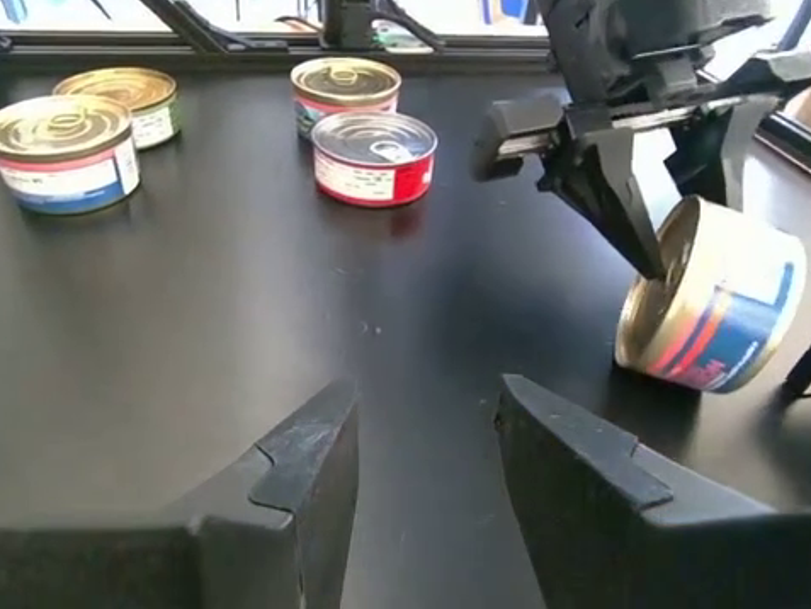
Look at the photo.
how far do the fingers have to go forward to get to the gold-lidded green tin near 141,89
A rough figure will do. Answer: 36 cm
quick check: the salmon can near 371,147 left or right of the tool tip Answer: Left
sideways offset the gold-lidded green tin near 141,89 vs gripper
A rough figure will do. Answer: Left 20 cm
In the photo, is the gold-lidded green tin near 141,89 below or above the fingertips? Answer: Above
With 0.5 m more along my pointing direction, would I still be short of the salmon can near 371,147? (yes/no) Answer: No
